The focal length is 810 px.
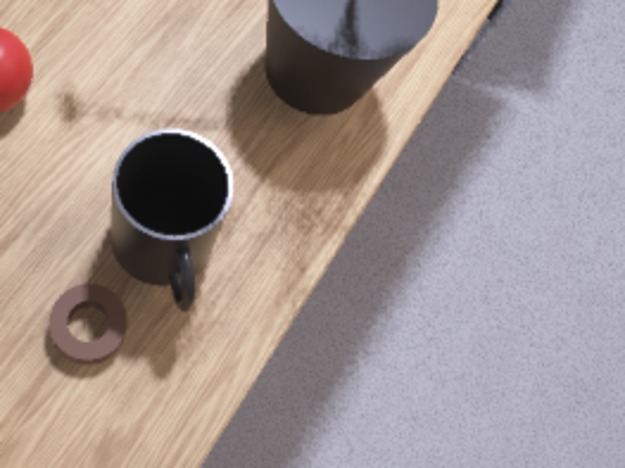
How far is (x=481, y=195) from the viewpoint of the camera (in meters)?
1.777

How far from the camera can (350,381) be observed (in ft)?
5.116

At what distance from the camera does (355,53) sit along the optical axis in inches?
24.38

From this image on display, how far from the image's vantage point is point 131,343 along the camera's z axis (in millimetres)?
622

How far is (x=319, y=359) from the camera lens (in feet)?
5.115

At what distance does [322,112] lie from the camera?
732 mm
